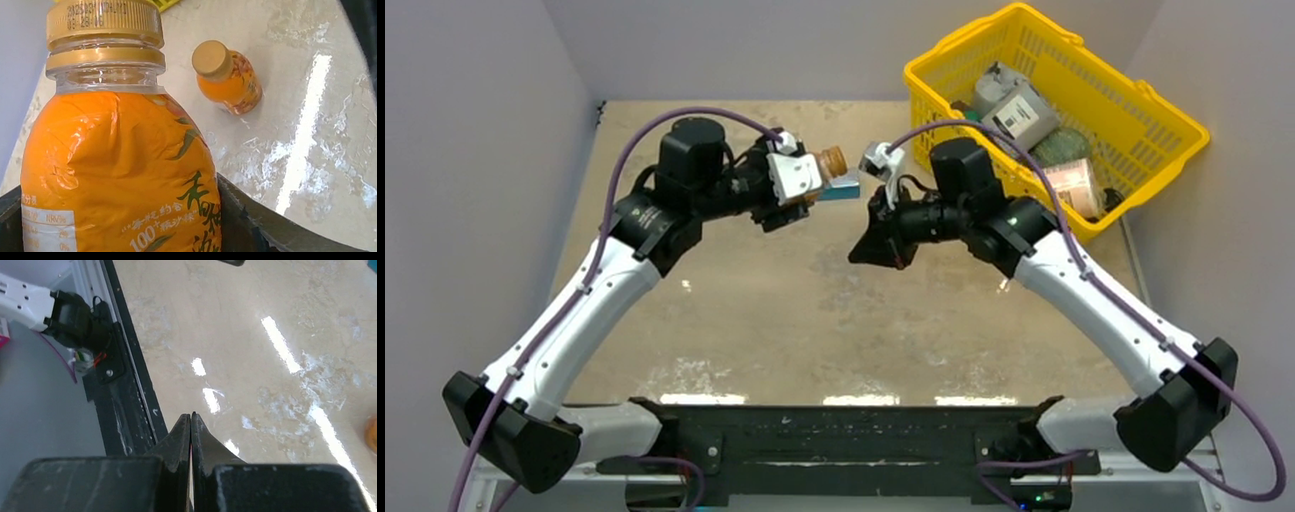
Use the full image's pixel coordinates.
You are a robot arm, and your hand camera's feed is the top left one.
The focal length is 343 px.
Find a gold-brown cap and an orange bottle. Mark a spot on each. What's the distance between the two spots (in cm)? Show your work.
Gold-brown cap: pixel (103, 21), depth ~ 9.9 cm
Orange bottle: pixel (118, 198), depth ~ 9.2 cm
Difference across the image ~ 5.0 cm
Depth difference = 9.9 - 9.2 = 0.7 cm
Distance = sqrt(difference across the image**2 + depth difference**2) = sqrt(5.0**2 + 0.7**2) = 5.0 cm
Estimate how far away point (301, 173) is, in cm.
39.7
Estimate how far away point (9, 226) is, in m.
0.094
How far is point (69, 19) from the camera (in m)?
0.100
